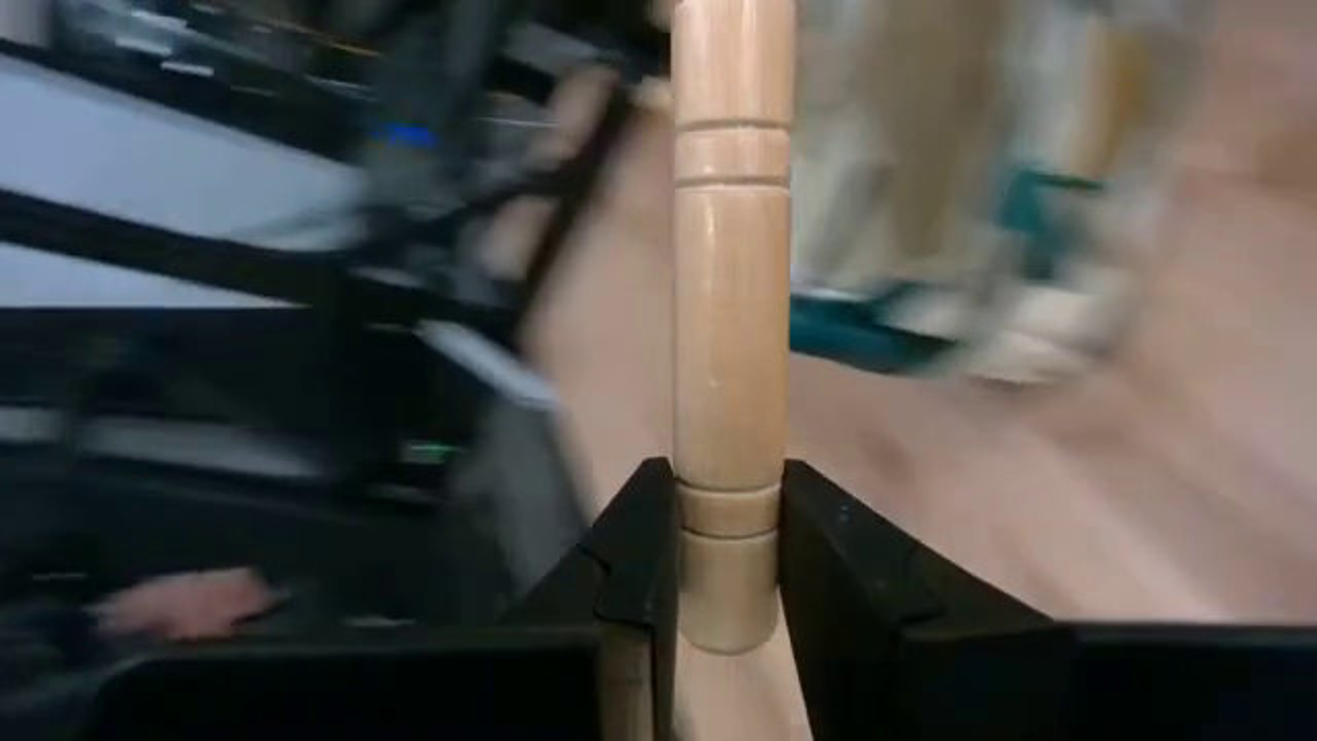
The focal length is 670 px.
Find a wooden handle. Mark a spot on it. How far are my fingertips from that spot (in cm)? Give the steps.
Where the fingertips would meet: at (733, 483), depth: about 10.9 cm
Wooden handle: at (733, 33), depth: about 8.7 cm
Ahead = object depth - fingertip depth = 8.7 - 10.9 = -2.2 cm
Right of the fingertips: about -0.2 cm
Down from the fingertips: about -6.2 cm
Total distance = sqrt(ahead^2 + right^2 + down^2) = sqrt((-2.2)^2 + (-0.2)^2 + (-6.2)^2) = 6.6 cm
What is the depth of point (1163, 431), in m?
0.278
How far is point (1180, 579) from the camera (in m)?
0.265
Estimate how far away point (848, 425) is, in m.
0.403
